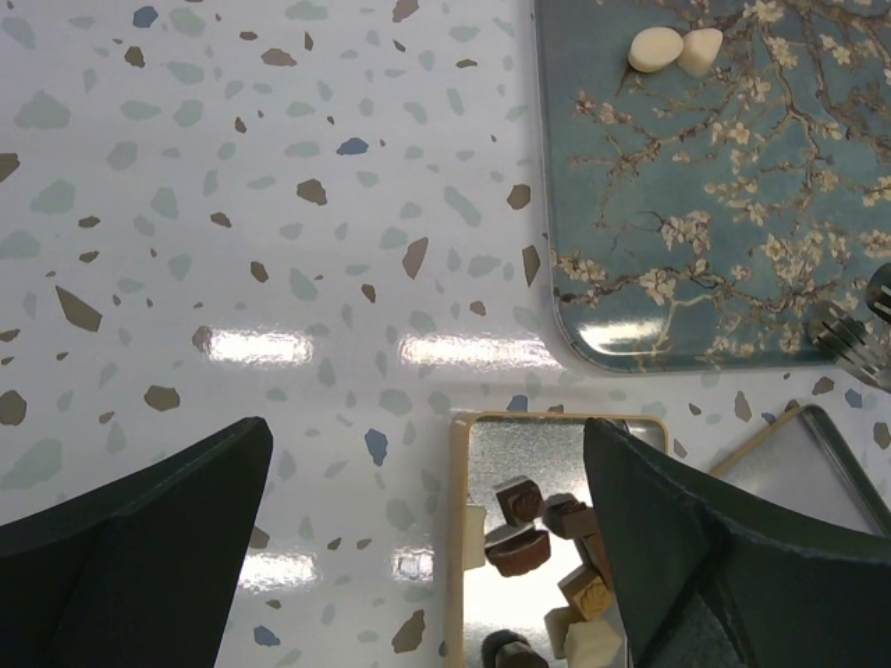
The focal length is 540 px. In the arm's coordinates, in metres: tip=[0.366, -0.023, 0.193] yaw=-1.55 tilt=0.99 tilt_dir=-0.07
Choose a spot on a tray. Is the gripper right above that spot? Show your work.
Tray: pixel (719, 205)
Where the gripper would land: (393, 422)
Gap right in the picture ≈ 0.217 m
Gap up in the picture ≈ 0.147 m
Picture right, in the arm's axes = (cos(yaw), sin(yaw)) = (cos(-1.55), sin(-1.55)) = (0.021, -1.000)
Picture up, in the arm's axes = (-sin(yaw), cos(yaw)) = (1.000, 0.021)
Move = gap right × picture right + gap up × picture up = 0.217 × (0.021, -1.000) + 0.147 × (1.000, 0.021) = (0.152, -0.214) m
Goal = tip + move = (0.366, -0.023) + (0.152, -0.214) = (0.518, -0.237) m
Distance to move = √(0.152² + (-0.214)²) = 0.262 m
Lined up (within 0.02 m)? 0.262 ≥ 0.02, so no
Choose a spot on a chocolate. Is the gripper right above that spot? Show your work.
Chocolate: pixel (521, 553)
Where the gripper would land: (393, 422)
Gap right in the picture ≈ 0.071 m
Gap up in the picture ≈ -0.071 m
Picture right, in the arm's axes = (cos(yaw), sin(yaw)) = (cos(-1.55), sin(-1.55)) = (0.021, -1.000)
Picture up, in the arm's axes = (-sin(yaw), cos(yaw)) = (1.000, 0.021)
Move = gap right × picture right + gap up × picture up = 0.071 × (0.021, -1.000) + (-0.071) × (1.000, 0.021) = (-0.070, -0.072) m
Goal = tip + move = (0.366, -0.023) + (-0.070, -0.072) = (0.296, -0.095) m
Distance to move = √((-0.070)² + (-0.072)²) = 0.100 m
Lined up (within 0.02 m)? 0.100 ≥ 0.02, so no
